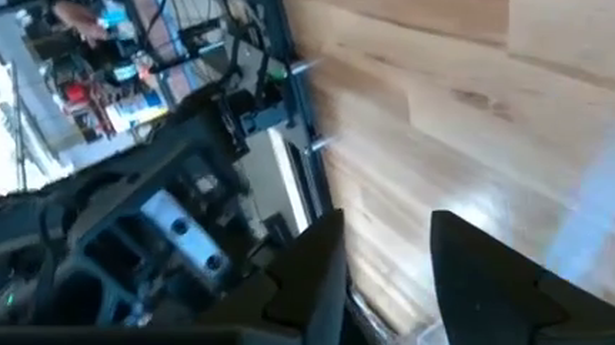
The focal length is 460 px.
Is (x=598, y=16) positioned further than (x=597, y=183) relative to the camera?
No

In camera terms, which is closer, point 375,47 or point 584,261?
point 584,261

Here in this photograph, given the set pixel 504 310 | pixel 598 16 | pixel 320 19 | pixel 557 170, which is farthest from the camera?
pixel 320 19

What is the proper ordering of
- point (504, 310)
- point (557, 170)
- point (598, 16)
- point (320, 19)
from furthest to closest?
point (320, 19)
point (557, 170)
point (598, 16)
point (504, 310)

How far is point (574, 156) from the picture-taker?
0.821 ft

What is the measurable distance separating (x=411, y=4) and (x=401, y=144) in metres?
0.139

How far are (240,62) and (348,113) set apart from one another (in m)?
0.174

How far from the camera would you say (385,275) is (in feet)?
2.006

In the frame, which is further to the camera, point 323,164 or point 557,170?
point 323,164

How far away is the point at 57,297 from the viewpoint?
0.768 ft

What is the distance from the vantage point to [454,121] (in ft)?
1.094

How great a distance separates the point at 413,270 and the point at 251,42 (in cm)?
32.3

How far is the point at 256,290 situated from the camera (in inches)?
2.70

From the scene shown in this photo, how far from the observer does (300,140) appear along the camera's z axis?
0.585 m

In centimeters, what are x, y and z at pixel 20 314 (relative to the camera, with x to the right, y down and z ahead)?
(-13.2, 6.6, 23.1)

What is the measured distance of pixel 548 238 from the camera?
0.991 ft

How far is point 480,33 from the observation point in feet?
0.891

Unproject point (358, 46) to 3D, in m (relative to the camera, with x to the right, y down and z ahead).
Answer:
(0.046, -0.112, 0.403)

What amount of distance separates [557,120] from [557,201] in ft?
0.193

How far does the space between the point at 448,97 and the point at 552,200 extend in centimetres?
10.1

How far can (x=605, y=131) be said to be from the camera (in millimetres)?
225

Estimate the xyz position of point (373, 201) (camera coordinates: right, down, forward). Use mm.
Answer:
(77, 34, 534)

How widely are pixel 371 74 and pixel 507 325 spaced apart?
1.170 feet
